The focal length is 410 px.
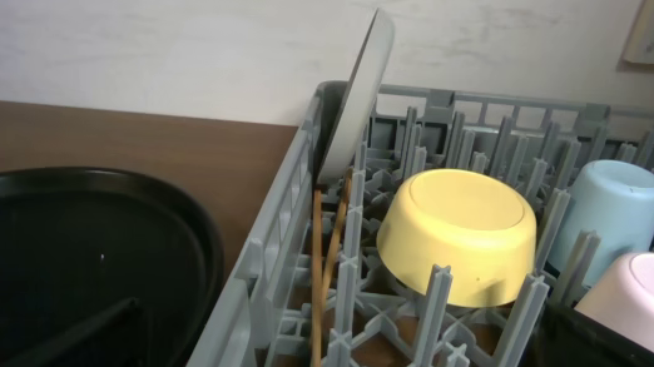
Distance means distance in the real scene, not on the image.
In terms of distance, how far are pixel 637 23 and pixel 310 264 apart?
1.793ft

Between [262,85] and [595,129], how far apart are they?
45.3 centimetres

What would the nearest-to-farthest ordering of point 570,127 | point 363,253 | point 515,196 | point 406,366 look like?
point 406,366, point 515,196, point 363,253, point 570,127

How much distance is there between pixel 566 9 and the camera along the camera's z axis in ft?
1.716

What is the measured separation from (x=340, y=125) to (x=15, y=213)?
1.097 feet

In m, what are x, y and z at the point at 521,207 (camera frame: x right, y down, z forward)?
(0.138, 0.017, 0.283)

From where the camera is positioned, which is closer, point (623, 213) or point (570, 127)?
point (623, 213)

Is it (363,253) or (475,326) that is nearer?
(475,326)

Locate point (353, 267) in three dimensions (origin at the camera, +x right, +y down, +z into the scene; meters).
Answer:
(0.015, 0.047, 0.228)

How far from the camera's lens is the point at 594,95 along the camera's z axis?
0.574 metres

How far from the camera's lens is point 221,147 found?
1.841ft

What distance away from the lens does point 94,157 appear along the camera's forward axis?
525 millimetres

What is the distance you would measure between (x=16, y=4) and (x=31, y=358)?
28.12 inches

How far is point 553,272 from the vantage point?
0.340m

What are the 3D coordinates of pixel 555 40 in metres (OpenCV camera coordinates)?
(0.317, -0.198, 0.543)

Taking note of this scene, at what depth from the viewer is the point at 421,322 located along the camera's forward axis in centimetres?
24.8

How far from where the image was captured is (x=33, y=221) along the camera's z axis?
0.402 metres

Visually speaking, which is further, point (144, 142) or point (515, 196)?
point (144, 142)

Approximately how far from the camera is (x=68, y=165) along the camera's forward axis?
0.503 metres

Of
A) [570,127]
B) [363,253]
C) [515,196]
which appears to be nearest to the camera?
[515,196]

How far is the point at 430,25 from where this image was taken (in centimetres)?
54.9

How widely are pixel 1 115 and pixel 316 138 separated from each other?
512mm

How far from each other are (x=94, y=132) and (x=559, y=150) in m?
0.619
